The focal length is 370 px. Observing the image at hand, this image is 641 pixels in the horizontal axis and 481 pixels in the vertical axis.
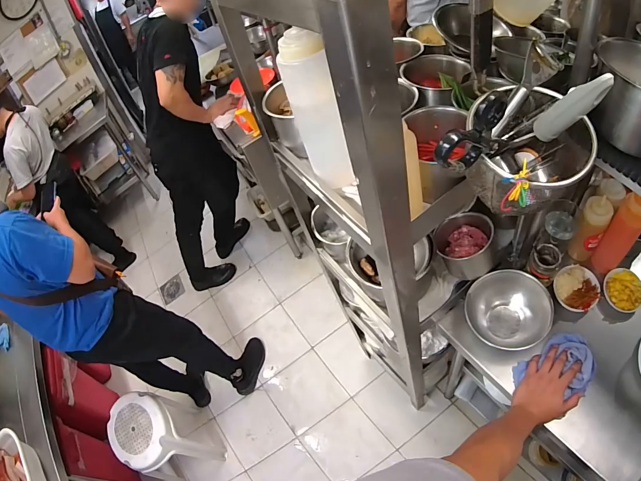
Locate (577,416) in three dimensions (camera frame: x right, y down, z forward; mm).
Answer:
(469, 354, 513)

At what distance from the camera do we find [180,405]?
1539 millimetres

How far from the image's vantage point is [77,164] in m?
2.234

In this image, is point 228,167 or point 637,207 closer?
point 637,207

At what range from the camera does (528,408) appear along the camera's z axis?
0.512 m

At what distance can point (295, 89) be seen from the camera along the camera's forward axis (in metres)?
0.427

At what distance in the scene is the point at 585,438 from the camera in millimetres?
483

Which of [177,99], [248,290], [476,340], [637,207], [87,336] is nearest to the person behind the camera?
[637,207]

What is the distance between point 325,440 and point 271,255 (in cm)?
100.8

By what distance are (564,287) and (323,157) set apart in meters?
0.573

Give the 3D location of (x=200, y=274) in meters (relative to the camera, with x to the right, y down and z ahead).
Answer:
(-0.661, 0.191, 1.930)

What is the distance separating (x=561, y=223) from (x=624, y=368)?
35.4 centimetres

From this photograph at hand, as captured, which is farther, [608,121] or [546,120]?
[608,121]

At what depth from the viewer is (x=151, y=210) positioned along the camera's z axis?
8.364 ft

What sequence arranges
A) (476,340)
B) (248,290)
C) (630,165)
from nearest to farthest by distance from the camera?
(630,165), (476,340), (248,290)

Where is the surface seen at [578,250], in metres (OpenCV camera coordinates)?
(0.577, 0.031, 0.678)

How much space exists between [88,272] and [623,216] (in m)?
1.228

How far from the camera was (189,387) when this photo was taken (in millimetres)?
1577

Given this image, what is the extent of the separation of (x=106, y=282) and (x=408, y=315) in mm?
958

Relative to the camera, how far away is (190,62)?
120.2 centimetres

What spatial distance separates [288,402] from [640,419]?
54.49 inches

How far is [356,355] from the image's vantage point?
63.18 inches

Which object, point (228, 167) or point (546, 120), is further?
point (228, 167)
